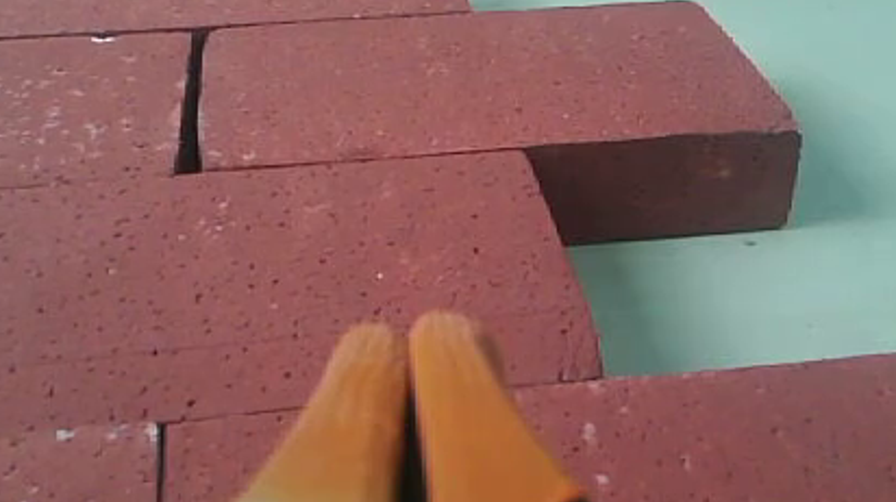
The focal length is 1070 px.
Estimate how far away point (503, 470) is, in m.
0.085
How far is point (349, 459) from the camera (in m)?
0.086
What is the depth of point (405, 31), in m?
0.486
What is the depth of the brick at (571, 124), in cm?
41.7
